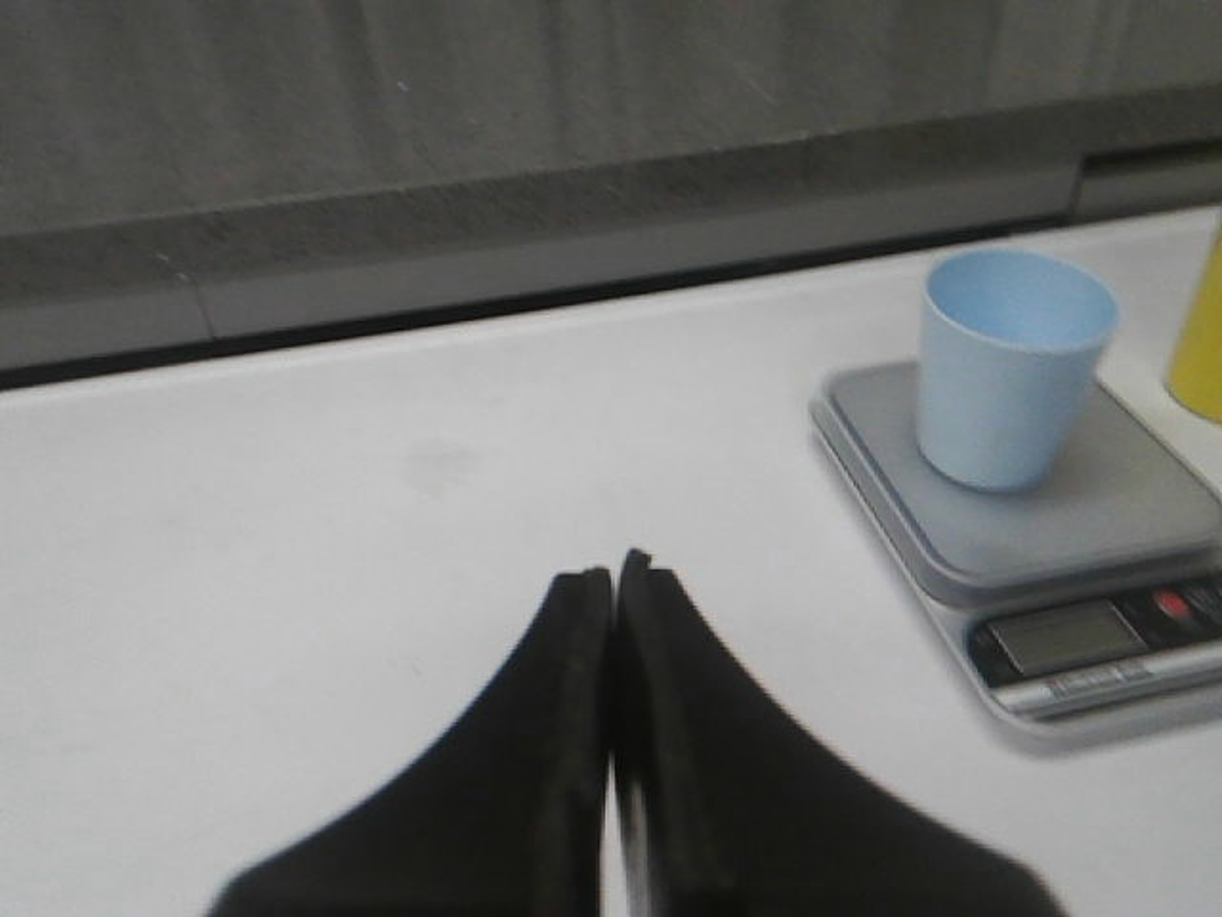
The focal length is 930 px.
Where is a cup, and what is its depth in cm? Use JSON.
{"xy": [1012, 365], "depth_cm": 36.4}
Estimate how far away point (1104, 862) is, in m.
0.323
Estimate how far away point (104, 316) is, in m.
0.551
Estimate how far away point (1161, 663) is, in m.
0.366
